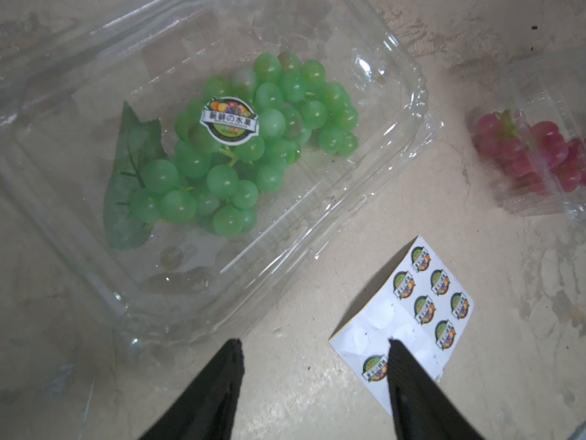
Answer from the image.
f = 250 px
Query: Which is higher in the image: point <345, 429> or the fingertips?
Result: the fingertips
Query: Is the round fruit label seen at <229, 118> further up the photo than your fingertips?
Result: yes
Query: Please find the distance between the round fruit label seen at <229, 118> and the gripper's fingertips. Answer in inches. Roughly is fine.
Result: 4 in
